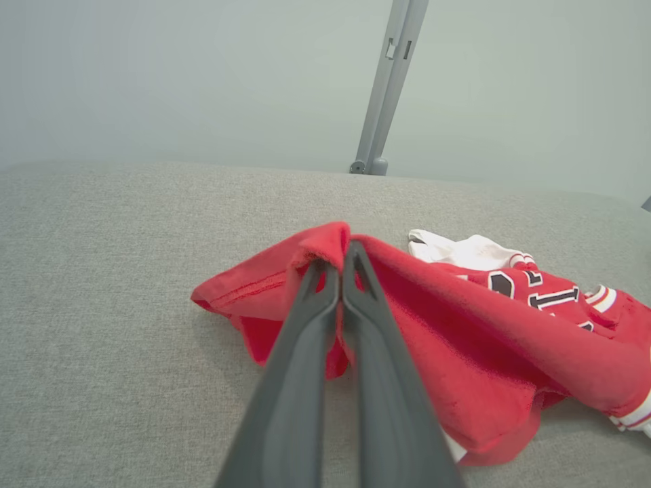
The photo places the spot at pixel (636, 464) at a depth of 236 millimeters.
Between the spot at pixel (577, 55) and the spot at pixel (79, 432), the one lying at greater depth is the spot at pixel (577, 55).
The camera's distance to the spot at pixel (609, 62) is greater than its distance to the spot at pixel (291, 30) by 117 millimeters.
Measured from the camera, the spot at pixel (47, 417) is 198 millimeters away.
